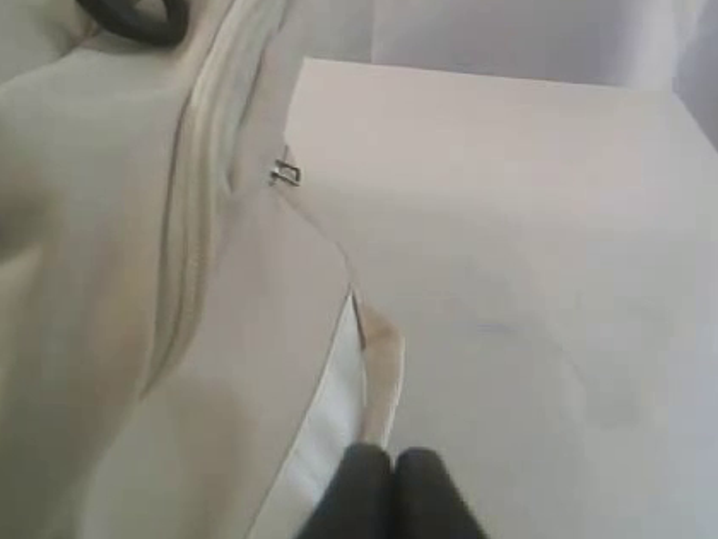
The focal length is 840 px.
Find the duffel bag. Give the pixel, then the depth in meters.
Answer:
[38, 291], 0.168 meters

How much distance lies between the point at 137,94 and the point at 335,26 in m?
0.61

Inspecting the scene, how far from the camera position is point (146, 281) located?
0.18m

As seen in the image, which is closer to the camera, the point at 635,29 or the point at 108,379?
the point at 108,379

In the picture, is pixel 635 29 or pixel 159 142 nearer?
pixel 159 142

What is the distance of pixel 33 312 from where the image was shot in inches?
6.58

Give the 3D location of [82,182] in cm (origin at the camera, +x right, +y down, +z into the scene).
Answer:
(-5.7, -1.8, 17.7)

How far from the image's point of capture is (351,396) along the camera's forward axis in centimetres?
36.1

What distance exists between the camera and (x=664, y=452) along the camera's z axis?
1.187 ft

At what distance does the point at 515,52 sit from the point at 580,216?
306 millimetres

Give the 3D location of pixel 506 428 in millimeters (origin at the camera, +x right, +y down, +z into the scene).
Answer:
(65, 70, 367)

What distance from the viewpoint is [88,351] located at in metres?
0.17

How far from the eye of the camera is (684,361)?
418mm

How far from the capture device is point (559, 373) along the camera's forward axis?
402 millimetres

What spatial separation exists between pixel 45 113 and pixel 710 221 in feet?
1.54

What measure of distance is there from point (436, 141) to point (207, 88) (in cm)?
41.3

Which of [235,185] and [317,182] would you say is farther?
[317,182]

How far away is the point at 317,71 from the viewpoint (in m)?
0.71
